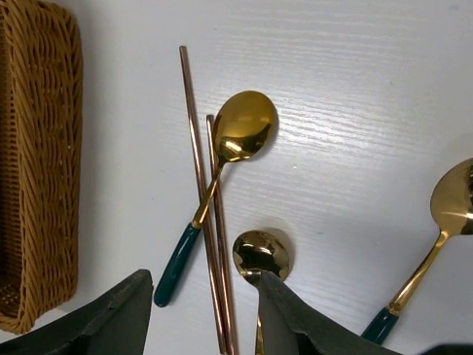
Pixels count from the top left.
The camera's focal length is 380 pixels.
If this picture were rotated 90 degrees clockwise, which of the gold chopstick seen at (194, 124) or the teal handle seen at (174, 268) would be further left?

the teal handle

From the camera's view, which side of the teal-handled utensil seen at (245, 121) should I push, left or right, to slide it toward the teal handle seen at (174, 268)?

right

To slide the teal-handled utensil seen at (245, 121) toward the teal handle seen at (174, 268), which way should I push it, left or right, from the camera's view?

left

